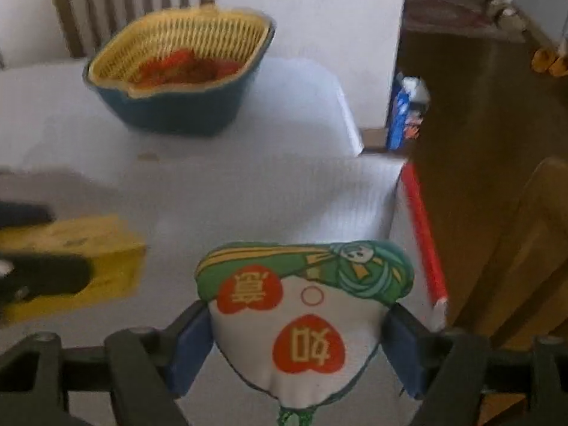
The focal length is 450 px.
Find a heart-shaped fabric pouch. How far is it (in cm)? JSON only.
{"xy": [298, 313], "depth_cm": 12.8}
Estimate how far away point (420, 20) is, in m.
2.35
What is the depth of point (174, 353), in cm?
9.7
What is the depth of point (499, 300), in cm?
54.5
